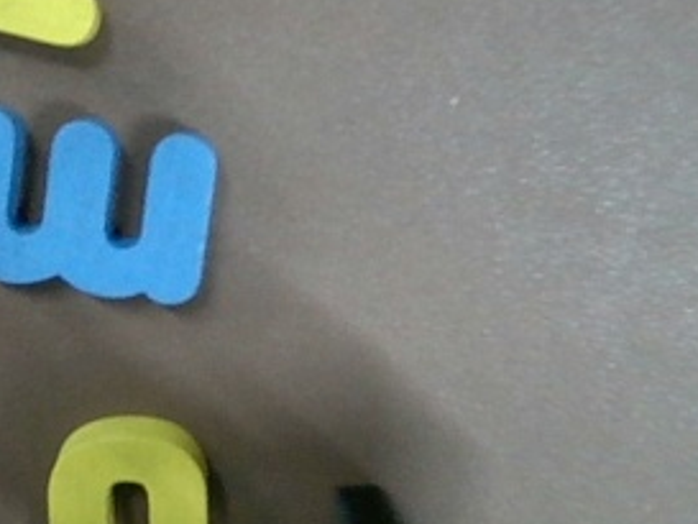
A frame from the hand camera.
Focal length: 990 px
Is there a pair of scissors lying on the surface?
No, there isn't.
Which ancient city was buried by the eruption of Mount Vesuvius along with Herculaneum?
Pompeii
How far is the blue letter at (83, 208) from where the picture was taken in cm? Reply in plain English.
It's roughly 13.5 centimetres from the lens.
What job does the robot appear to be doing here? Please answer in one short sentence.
It seems to be handling or sorting foam-like letter shapes on a flat surface.
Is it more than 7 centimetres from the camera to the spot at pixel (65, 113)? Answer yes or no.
Yes.
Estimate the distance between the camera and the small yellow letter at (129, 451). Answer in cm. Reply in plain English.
Close to 14.3 centimetres.
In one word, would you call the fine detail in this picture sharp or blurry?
Blurry
